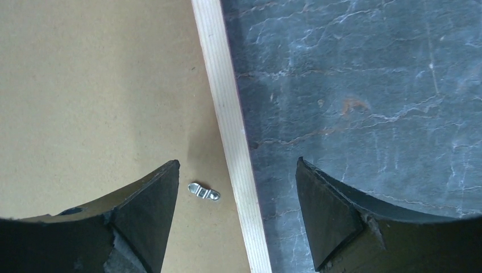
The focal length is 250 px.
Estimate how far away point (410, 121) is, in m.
0.167
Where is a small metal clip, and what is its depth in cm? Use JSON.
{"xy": [204, 191], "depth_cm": 18.1}
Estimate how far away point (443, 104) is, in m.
0.163
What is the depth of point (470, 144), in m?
0.171
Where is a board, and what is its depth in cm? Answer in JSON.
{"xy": [96, 85], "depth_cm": 15.9}
